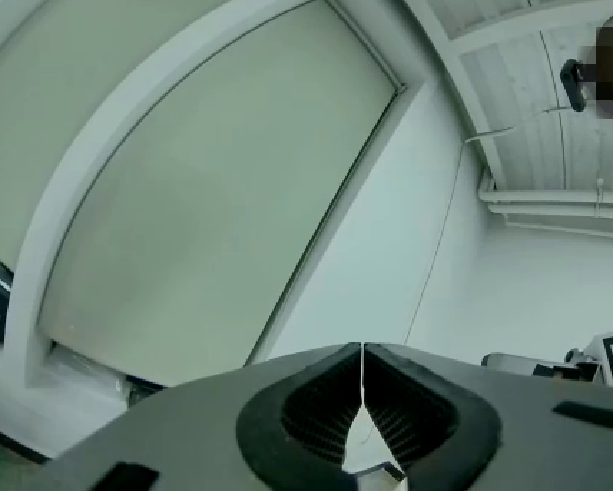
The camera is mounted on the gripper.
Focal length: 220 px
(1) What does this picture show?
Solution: A tilted, wide-angle view from a gripper with closed black ribbed fingers, looking up at a white-walled room with covered windows and ceiling pipes.
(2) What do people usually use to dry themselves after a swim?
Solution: A towel
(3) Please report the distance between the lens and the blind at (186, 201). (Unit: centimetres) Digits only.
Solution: 73.0
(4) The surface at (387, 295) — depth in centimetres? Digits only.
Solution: 106.9
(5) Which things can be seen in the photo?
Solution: Black gripper fingers on a grey body, pale window blinds, white walls, ceiling pipes, a thin cable and part of some white and black equipment.
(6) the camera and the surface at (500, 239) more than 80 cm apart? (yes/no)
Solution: yes
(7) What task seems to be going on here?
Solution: No clear task; the gripper is closed and seems to hold nothing
